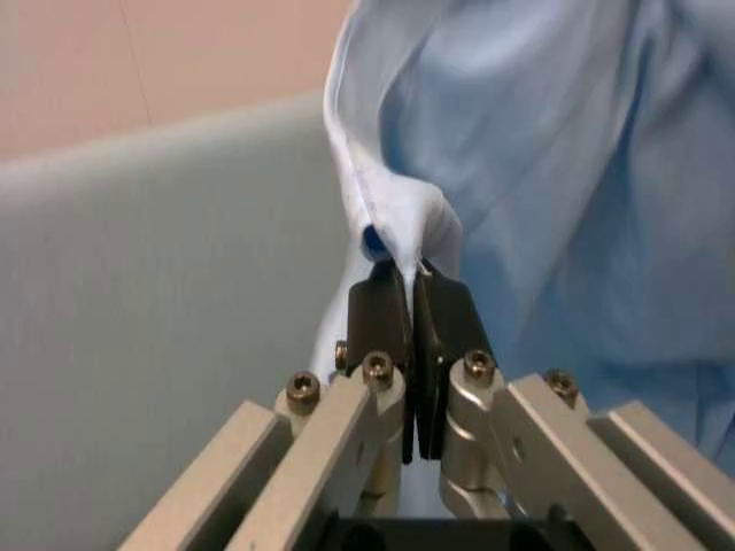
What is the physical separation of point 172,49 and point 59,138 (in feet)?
0.570

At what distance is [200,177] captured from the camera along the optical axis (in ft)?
1.616

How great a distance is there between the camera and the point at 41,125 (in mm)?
476

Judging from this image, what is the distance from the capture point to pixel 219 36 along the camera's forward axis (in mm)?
566

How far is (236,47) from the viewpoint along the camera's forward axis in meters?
0.582

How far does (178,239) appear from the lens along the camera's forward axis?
489 mm

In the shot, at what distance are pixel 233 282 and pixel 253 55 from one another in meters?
0.282

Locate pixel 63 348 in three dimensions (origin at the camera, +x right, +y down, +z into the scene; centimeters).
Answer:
(-35.9, 6.3, 44.3)

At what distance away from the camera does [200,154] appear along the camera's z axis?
1.610 ft

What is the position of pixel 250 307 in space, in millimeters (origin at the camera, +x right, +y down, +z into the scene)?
(-166, 32, 551)

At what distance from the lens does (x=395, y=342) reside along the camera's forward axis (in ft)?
0.337

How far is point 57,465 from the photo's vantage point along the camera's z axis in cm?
45.7

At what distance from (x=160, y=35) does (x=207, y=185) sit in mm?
187

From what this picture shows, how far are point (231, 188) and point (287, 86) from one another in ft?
0.661

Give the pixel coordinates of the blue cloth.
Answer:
(551,172)
